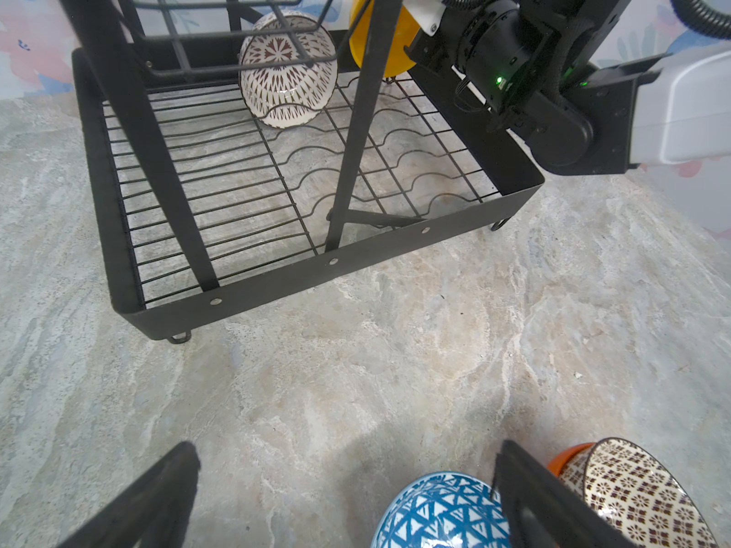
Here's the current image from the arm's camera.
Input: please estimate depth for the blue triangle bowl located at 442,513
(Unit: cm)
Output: Around 22.7 cm.
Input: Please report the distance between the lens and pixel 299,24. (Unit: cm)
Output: Depth: 31.0 cm.
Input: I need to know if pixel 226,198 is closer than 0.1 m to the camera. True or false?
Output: false
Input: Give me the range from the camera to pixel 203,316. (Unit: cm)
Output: I'd say 22.9 cm.
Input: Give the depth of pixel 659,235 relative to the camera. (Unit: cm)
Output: Approximately 46.9 cm.
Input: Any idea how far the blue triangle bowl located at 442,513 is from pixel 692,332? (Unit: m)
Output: 0.392 m or so.
